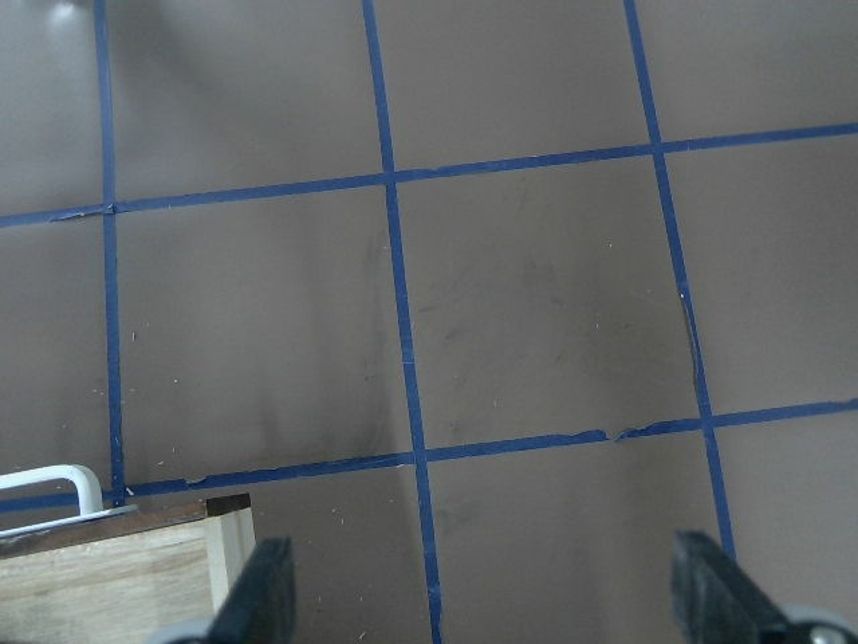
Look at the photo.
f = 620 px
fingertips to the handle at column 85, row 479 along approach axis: 7.2 in.
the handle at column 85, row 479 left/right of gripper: Left.
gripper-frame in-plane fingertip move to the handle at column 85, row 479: Left by 8.2 in and down by 2.0 in.
